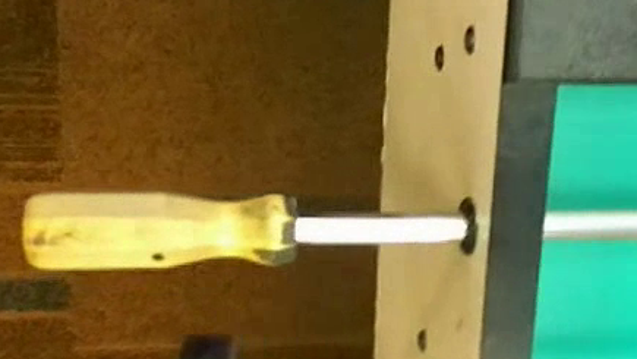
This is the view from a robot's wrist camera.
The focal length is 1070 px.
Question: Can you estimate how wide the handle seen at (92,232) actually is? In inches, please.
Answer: roughly 1.3in

